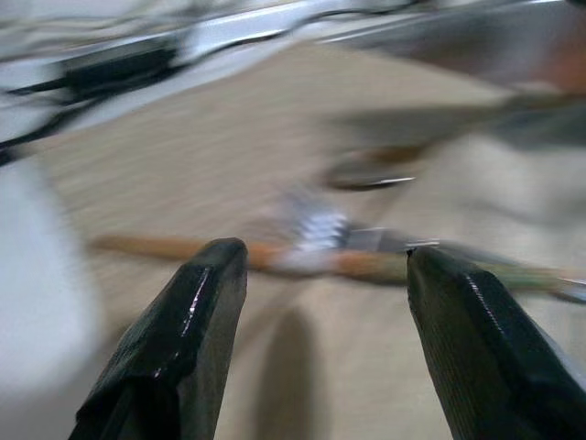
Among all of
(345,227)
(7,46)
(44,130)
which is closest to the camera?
(345,227)

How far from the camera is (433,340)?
8.2 centimetres

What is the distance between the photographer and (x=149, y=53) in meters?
0.409

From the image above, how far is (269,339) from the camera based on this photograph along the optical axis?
148mm

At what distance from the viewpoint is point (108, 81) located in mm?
392

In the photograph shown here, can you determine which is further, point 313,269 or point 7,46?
point 7,46

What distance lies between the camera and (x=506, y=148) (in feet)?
0.783

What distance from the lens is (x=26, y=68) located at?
1.290ft

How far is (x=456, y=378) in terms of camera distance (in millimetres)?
71

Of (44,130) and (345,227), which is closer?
(345,227)

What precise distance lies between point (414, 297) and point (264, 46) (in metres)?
0.443

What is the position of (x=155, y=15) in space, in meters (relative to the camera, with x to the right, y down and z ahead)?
(-0.164, -0.244, 0.426)

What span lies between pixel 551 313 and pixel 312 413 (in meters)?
0.108

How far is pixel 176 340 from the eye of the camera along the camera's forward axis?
6.0 centimetres

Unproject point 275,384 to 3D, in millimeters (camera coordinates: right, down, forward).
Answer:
(-7, 58, 134)

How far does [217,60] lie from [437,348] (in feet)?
1.450

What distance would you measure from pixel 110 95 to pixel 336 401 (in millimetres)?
387

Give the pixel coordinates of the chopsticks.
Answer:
(274, 257)
